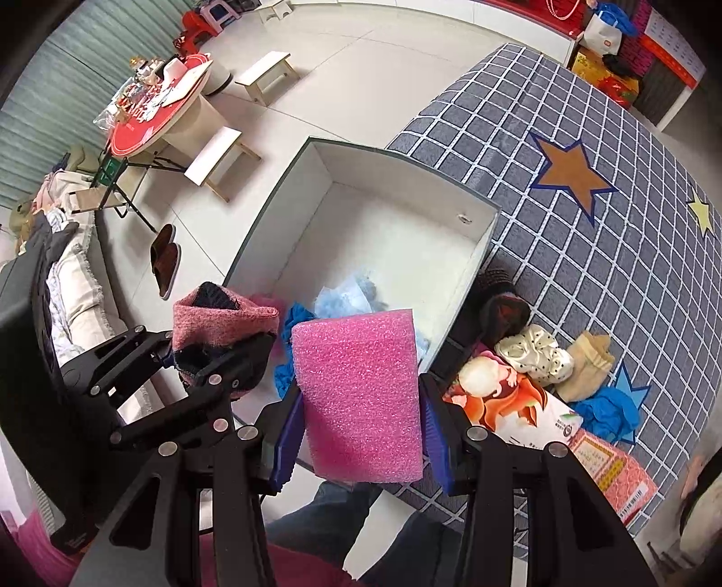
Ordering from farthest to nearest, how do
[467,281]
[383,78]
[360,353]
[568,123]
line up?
[383,78] → [568,123] → [467,281] → [360,353]

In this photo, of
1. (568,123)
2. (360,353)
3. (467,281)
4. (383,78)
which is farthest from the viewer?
(383,78)

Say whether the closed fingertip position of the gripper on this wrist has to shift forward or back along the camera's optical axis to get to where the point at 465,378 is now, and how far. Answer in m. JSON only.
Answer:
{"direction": "forward", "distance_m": 0.102}

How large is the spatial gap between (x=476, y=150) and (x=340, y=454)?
37.7 cm

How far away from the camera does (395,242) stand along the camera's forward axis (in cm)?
31.2

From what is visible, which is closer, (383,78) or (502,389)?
(502,389)

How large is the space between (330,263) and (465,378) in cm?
19.8

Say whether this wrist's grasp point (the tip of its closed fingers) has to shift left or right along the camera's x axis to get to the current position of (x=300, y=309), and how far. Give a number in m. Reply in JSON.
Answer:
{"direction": "left", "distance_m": 0.070}

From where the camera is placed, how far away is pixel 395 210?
1.028 ft

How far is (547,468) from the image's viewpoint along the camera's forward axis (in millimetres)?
56

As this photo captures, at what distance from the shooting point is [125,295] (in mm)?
1171

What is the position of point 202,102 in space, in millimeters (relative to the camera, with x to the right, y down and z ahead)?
(-722, -920, 832)

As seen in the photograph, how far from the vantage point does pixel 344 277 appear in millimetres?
321

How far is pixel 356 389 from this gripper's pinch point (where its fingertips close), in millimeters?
26

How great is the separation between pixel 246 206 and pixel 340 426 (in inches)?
46.21

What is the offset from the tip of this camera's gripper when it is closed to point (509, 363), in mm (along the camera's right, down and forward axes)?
(134, 15, 101)

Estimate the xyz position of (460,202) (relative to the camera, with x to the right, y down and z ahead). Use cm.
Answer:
(9.2, -10.0, 24.0)

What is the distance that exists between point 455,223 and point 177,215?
141.3cm

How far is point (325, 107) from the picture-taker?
3.408 ft

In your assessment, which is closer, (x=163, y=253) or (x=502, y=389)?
(x=502, y=389)

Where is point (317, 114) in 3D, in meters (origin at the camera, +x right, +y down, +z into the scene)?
(-0.210, -0.893, 1.043)

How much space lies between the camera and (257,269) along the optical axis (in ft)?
0.930

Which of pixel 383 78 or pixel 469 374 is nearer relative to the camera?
pixel 469 374

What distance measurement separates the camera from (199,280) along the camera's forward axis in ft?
3.507

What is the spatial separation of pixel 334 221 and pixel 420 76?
1.227m

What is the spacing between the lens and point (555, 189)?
0.933 feet

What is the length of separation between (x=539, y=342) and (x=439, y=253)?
0.149 m
